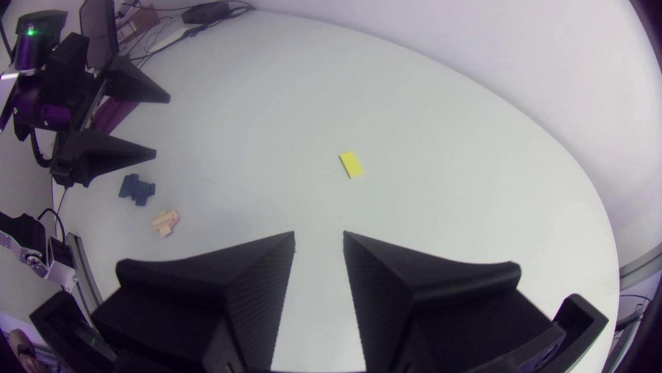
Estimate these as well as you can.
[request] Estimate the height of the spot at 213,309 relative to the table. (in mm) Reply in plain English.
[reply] Relative to the table, the height of the spot at 213,309 is 238 millimeters.
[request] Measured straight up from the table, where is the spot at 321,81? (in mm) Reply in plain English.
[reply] Relative to the table, the height of the spot at 321,81 is 0 millimeters.
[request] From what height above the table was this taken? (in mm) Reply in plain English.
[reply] The camera is 296 millimeters above the table.
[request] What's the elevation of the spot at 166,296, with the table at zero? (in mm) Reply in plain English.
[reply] Relative to the table, the height of the spot at 166,296 is 240 millimeters.
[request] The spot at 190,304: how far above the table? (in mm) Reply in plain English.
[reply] Relative to the table, the height of the spot at 190,304 is 239 millimeters.
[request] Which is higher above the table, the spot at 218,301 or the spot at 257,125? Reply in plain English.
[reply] The one that's higher is the spot at 218,301.
